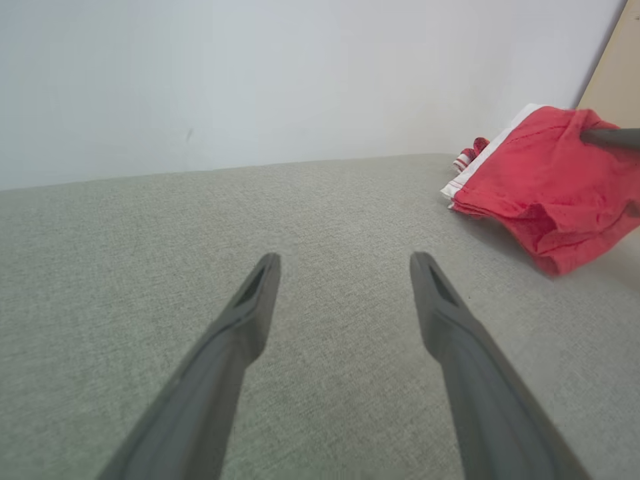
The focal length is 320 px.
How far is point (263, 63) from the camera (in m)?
0.462
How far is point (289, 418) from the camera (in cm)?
13.2
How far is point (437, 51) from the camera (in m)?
0.641
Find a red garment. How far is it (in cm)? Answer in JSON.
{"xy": [573, 192], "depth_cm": 27.2}
